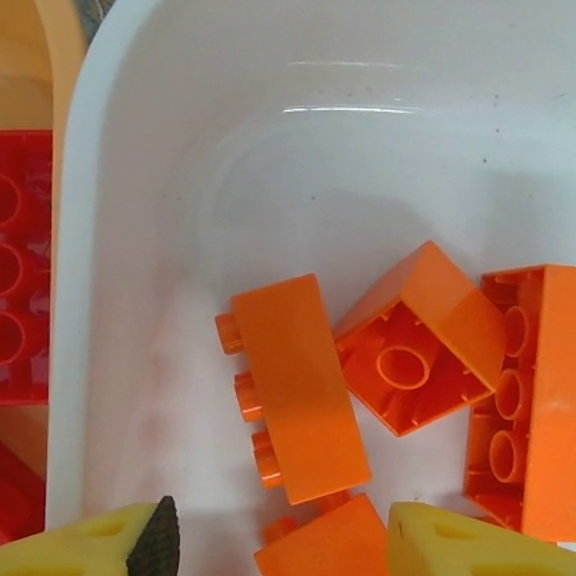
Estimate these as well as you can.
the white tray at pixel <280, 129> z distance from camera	145 mm
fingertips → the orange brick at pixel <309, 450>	32 mm
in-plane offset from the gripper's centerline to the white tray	right by 1 mm; up by 55 mm
